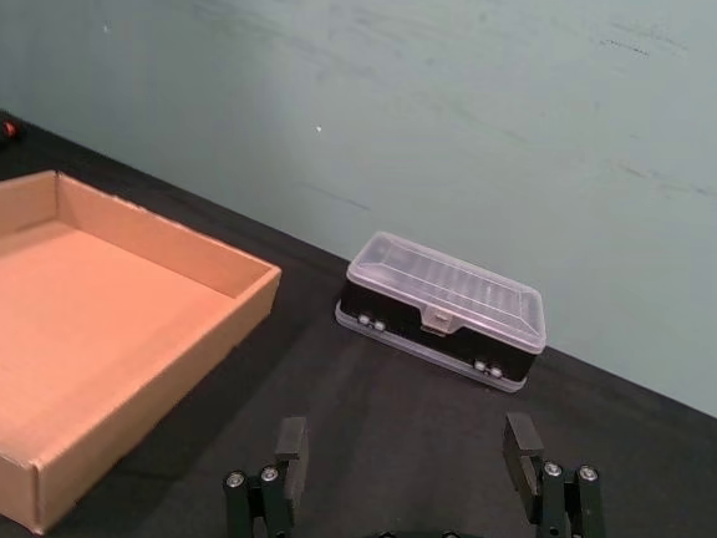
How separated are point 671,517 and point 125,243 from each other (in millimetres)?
432

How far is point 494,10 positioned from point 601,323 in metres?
0.440

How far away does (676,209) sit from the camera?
0.594 metres

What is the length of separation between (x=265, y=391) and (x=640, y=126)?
540 millimetres

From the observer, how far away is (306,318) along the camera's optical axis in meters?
0.382

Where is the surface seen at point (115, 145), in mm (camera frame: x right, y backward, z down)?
(-434, -877, -222)

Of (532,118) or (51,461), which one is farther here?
(532,118)

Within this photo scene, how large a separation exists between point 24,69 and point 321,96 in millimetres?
592

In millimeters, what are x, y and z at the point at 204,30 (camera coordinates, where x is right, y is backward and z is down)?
(-231, -733, -360)

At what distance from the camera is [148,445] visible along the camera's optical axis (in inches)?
9.84

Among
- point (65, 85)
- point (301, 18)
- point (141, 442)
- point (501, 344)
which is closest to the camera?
point (141, 442)

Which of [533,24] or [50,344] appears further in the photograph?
[533,24]

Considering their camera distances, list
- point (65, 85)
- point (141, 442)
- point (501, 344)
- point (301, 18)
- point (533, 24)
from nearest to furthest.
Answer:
point (141, 442)
point (501, 344)
point (533, 24)
point (301, 18)
point (65, 85)

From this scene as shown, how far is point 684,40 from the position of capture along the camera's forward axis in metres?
0.530

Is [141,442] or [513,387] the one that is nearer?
[141,442]

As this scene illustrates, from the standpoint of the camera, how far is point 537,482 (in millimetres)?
136

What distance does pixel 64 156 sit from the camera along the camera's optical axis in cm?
50.0

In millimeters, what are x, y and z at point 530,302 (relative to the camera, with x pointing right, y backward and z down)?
(143, -402, 27)

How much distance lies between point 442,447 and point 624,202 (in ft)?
1.518

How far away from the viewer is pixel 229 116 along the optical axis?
77.2 cm

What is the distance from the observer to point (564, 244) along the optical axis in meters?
0.659

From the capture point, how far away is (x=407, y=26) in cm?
62.9

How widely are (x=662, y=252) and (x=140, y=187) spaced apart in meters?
0.624
